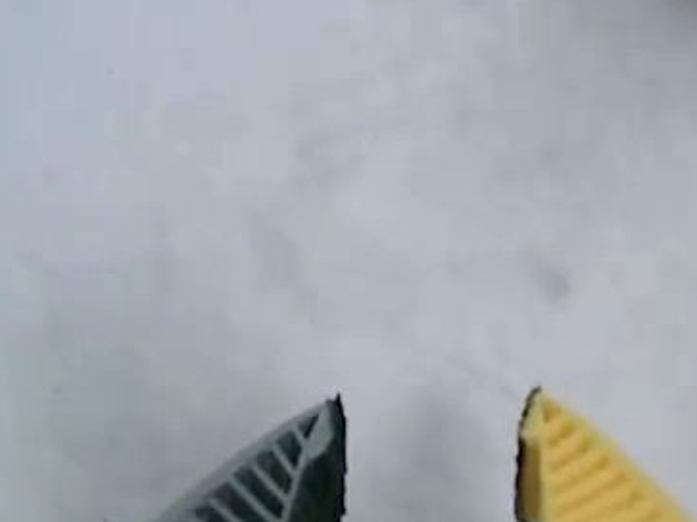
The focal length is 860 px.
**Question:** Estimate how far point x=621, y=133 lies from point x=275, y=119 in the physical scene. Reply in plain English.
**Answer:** The distance is about 9 cm.

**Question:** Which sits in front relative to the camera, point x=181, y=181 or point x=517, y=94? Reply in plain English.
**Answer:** Point x=517, y=94.

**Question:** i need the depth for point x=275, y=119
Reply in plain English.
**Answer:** The depth is 22 cm.

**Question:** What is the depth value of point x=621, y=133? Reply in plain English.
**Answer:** I'd say 18 cm.

